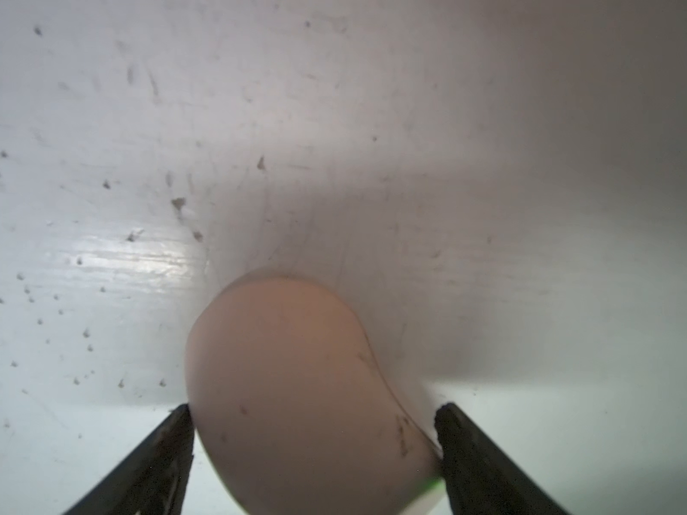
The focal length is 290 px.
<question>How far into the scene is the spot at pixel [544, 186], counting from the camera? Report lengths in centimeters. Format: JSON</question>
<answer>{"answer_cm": 9.5}</answer>
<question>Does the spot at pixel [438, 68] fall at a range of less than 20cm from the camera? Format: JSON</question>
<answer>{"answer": true}</answer>
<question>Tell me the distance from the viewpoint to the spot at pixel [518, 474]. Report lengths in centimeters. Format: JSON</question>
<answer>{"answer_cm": 7.0}</answer>
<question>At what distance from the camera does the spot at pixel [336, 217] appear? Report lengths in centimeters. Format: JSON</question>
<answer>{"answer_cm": 8.7}</answer>
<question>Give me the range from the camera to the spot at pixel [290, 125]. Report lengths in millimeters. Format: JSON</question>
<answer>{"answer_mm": 76}</answer>
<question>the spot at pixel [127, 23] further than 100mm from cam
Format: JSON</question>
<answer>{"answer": false}</answer>
